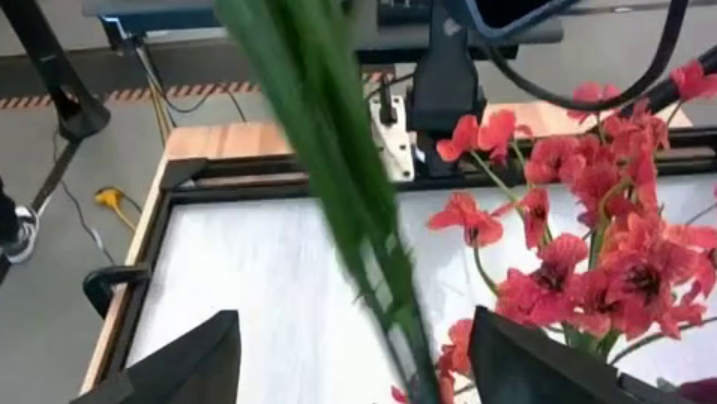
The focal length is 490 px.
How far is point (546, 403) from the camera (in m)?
0.08
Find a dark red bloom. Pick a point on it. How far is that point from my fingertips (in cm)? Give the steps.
Where the fingertips would meet: pixel (358, 331), depth ≈ 11.0 cm
Dark red bloom: pixel (696, 84), depth ≈ 27.0 cm
Ahead = object depth - fingertip depth = 27.0 - 11.0 = 16.0 cm
Right of the fingertips ≈ 20.5 cm
Down from the fingertips ≈ -11.0 cm
Total distance = sqrt(ahead^2 + right^2 + down^2) = sqrt(16.0^2 + 20.5^2 + (-11.0)^2) = 28.2 cm
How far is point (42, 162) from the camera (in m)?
2.20
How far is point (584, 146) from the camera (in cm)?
24.6
